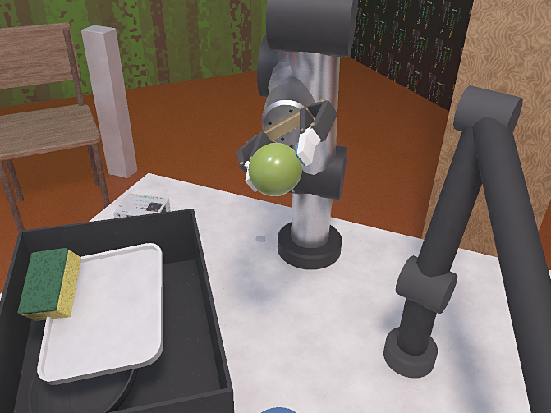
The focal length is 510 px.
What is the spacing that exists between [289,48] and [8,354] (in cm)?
58.2

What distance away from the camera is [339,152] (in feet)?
2.892

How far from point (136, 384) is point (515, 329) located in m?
0.528

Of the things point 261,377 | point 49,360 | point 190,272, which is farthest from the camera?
point 190,272

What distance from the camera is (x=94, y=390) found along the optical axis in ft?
2.411

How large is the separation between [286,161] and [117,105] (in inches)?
86.84

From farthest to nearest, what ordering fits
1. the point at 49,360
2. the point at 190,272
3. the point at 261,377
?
the point at 190,272
the point at 261,377
the point at 49,360

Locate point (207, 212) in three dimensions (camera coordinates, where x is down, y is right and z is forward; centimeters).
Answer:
(1.3, -15.3, 113.6)

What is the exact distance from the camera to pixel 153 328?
72.0 cm

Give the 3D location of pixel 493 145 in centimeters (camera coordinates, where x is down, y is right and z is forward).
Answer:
(-7.3, 26.3, 61.0)

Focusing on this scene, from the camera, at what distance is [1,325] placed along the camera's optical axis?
71.0cm

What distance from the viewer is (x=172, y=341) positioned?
82.9cm

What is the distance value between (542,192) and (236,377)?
4.542 ft

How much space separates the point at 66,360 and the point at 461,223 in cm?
56.8

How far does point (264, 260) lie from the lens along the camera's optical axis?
1003mm

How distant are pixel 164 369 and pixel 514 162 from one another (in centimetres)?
57.4

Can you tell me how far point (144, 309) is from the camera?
0.743 meters

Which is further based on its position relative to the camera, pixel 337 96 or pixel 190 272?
pixel 190 272

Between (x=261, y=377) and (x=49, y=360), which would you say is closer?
(x=49, y=360)

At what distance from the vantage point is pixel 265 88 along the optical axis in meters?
0.774

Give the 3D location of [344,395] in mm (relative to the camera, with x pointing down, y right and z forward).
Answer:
(279, 102, 755)

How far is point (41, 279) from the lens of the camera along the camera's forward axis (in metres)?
0.747

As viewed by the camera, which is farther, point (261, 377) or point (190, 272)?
point (190, 272)
